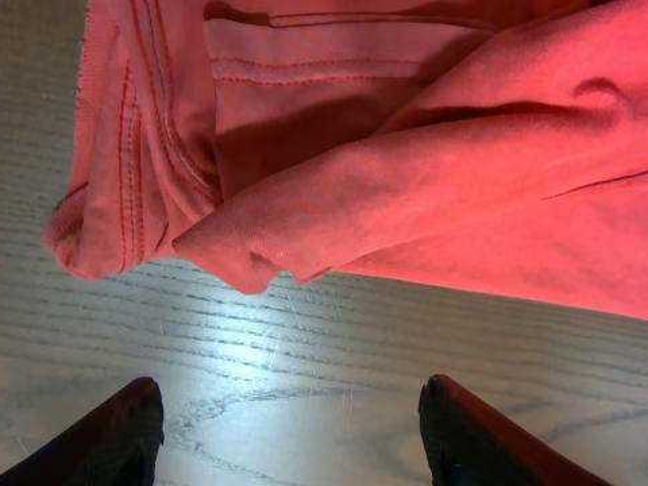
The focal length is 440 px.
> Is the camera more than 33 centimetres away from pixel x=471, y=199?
no
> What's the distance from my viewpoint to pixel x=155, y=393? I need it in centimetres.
roughly 9.1 centimetres
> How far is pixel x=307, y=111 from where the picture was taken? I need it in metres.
roughly 0.154 metres
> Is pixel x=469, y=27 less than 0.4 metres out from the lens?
yes
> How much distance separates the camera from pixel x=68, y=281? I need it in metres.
roughly 0.178 metres
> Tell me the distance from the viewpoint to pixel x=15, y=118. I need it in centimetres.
roughly 15.1 centimetres
